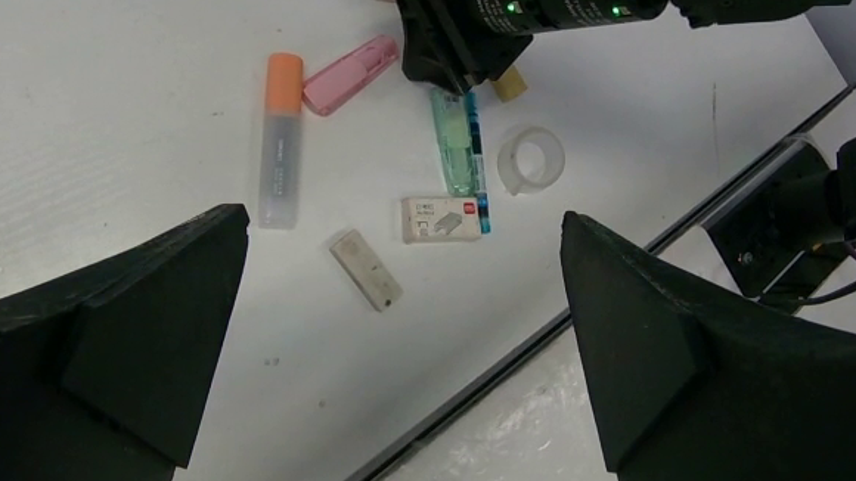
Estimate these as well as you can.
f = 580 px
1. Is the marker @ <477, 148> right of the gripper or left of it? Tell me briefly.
Right.
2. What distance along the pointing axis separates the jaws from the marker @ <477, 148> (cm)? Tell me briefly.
About 20.3 centimeters, forward only.
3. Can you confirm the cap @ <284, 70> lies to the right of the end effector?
Nope.
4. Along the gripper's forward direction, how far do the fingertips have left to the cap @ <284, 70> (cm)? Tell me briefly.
The cap @ <284, 70>: 20.7 centimeters.
